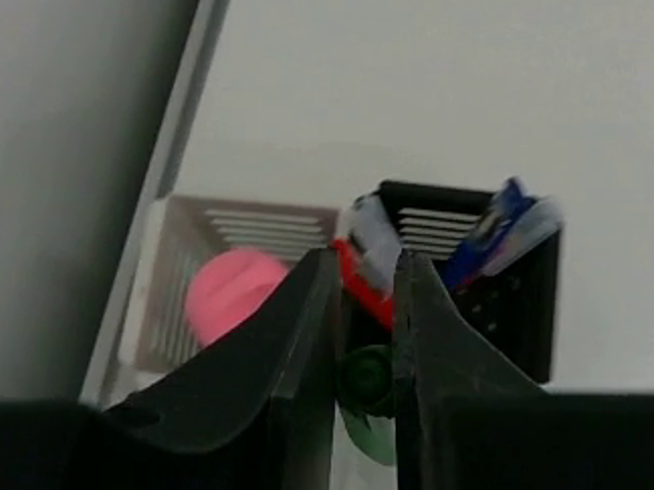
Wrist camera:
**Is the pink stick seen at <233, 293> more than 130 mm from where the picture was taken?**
Yep.

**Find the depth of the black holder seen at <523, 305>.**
349 mm.

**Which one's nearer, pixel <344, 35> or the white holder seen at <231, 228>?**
The white holder seen at <231, 228>.

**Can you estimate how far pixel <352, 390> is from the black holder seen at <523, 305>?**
232 mm.

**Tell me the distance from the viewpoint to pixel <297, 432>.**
93 mm.

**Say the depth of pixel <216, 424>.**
74 mm.

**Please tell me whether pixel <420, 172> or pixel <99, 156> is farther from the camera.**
Pixel <99, 156>.

